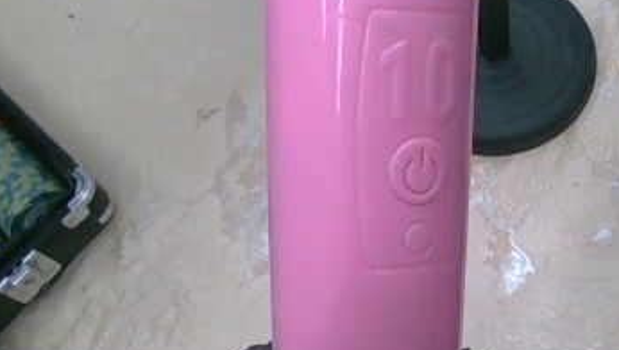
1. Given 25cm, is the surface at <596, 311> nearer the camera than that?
nope
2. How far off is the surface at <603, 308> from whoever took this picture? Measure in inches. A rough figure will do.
around 14in
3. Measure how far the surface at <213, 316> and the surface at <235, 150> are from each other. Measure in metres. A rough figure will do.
around 0.10m
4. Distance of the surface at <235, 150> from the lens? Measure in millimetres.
around 455mm
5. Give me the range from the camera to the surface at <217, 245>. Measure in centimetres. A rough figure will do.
around 43cm
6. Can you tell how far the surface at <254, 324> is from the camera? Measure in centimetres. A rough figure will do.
around 41cm
